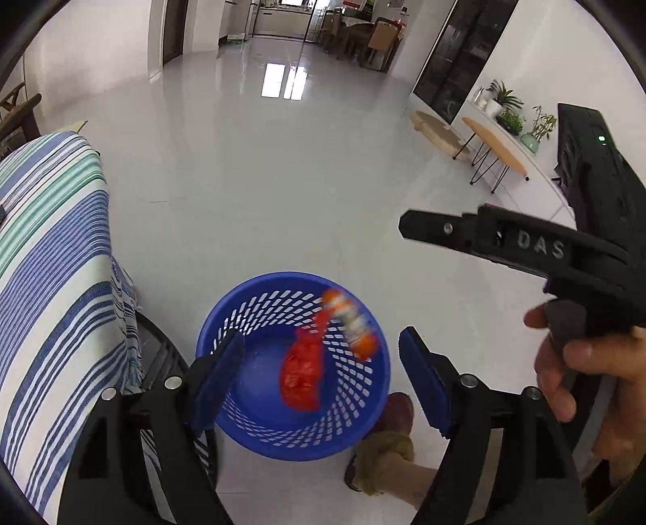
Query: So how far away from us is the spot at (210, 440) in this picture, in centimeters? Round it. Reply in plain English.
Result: The spot at (210, 440) is at a depth of 37 centimeters.
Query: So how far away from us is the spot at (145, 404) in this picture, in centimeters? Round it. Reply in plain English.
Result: The spot at (145, 404) is at a depth of 6 centimeters.
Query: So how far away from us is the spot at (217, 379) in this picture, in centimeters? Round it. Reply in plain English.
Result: The spot at (217, 379) is at a depth of 9 centimeters.
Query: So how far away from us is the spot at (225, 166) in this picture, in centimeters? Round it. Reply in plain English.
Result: The spot at (225, 166) is at a depth of 83 centimeters.
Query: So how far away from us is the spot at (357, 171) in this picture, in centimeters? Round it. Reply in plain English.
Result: The spot at (357, 171) is at a depth of 102 centimeters.
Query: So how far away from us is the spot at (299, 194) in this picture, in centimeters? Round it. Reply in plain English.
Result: The spot at (299, 194) is at a depth of 84 centimeters.
